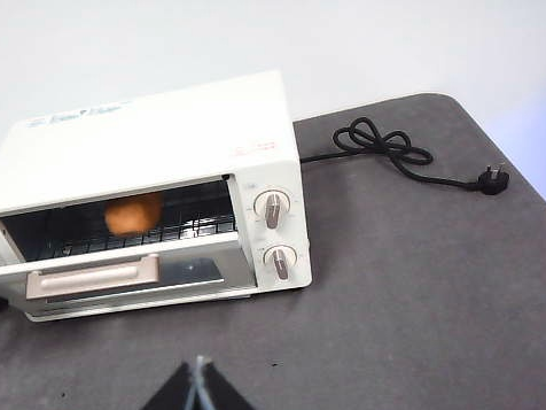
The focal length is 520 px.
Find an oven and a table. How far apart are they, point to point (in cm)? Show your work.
Oven: pixel (145, 126), depth ≈ 60.4 cm
Table: pixel (399, 346), depth ≈ 55.7 cm
Offset across the image ≈ 37.4 cm
Depth offset = 60.4 − 55.7 = 4.7 cm
Distance = √(offset across the image² + depth offset²) = √(37.4² + 4.7²) = 37.7 cm
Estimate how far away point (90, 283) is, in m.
0.538
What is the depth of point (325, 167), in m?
0.823
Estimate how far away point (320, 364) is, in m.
0.561
